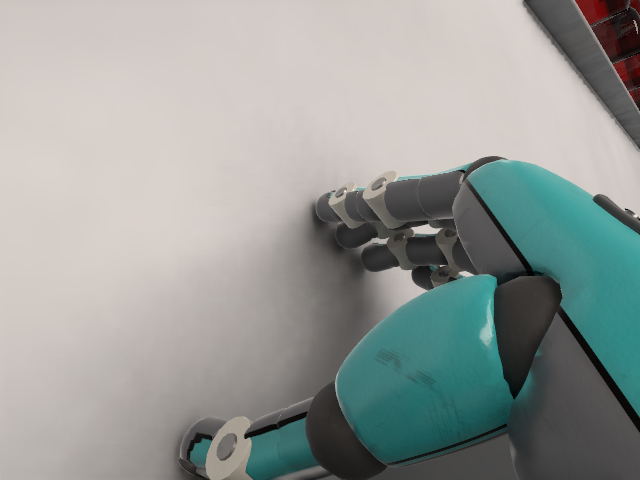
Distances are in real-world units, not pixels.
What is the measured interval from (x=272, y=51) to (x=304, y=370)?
0.316 feet

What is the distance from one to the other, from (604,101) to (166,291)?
816 millimetres

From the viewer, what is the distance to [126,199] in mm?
96

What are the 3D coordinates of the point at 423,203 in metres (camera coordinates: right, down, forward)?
(0.022, -0.008, 0.098)

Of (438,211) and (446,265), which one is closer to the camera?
(438,211)

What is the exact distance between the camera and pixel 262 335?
0.12 m

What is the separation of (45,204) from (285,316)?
62 mm

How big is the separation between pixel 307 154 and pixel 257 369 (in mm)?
68

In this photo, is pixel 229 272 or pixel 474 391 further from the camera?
pixel 229 272

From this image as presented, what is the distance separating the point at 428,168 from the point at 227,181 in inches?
4.56

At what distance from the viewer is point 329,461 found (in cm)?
6.5

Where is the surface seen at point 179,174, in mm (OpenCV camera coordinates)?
(-33, -15, 107)

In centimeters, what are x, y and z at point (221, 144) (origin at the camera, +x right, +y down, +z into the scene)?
(-2.5, -2.5, 11.9)

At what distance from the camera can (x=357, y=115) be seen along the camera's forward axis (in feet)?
0.56

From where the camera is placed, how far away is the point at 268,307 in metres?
0.12

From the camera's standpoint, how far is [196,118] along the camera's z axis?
11.5cm

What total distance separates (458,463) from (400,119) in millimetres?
133

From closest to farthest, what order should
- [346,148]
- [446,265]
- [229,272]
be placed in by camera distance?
[229,272]
[446,265]
[346,148]

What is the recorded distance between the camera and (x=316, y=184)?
0.14 meters

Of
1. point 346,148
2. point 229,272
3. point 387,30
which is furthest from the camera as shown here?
point 387,30

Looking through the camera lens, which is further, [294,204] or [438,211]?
[294,204]

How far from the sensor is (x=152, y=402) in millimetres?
91

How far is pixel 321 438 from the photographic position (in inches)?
2.59
